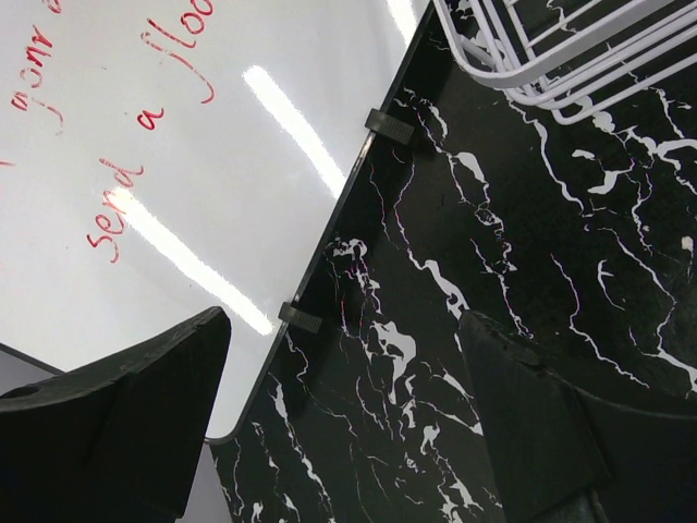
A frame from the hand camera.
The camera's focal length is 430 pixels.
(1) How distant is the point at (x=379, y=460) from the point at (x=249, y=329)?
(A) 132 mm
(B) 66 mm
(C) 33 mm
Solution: (A)
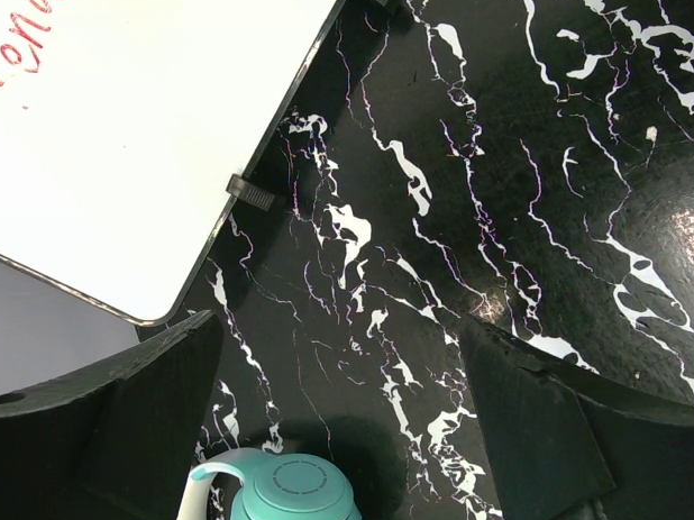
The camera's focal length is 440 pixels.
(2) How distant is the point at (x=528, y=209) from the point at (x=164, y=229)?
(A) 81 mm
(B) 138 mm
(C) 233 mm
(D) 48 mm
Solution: (C)
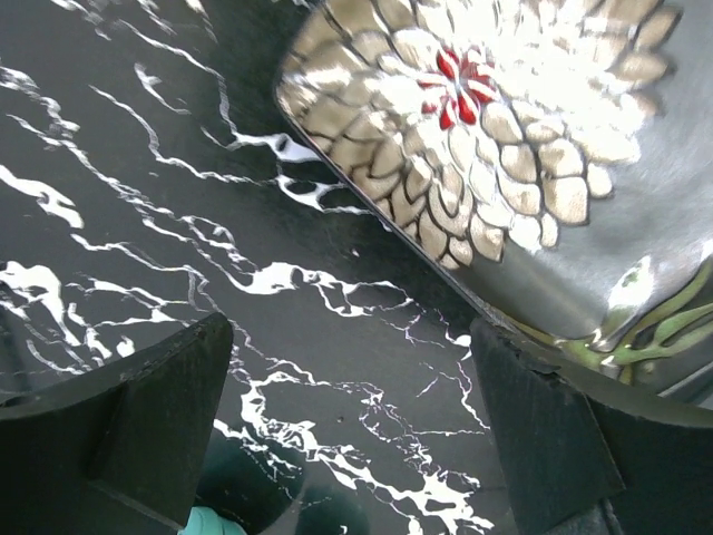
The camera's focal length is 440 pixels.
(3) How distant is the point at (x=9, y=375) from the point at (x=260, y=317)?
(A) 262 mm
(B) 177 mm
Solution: (B)
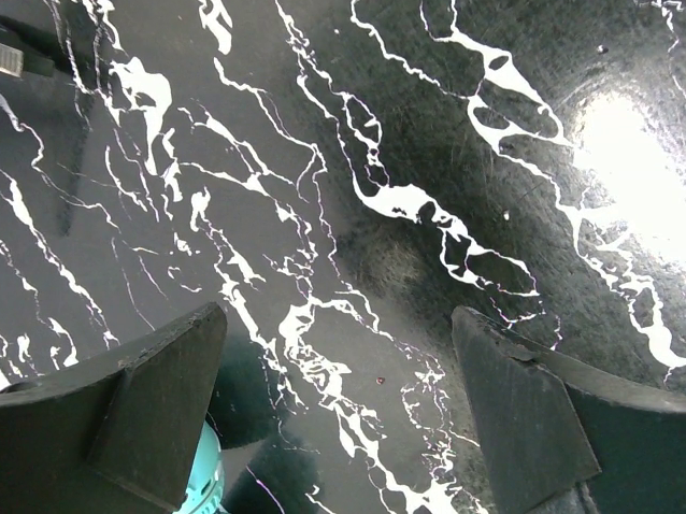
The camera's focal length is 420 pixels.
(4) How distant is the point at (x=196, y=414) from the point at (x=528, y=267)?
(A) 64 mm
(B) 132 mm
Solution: (B)
